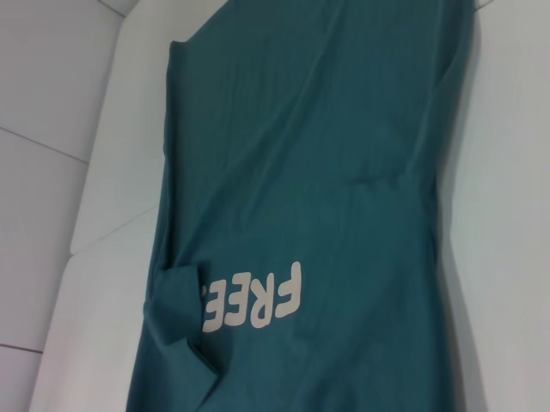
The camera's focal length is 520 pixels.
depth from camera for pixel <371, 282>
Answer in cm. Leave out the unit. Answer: 38.5
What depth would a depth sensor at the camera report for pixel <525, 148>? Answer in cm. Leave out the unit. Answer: 33.4
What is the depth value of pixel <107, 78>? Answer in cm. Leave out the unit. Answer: 116.2
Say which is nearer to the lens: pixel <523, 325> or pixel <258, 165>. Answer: pixel <523, 325>
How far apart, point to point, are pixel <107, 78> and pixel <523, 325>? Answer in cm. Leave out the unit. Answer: 106.8
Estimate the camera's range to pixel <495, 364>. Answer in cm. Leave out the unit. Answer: 30.3
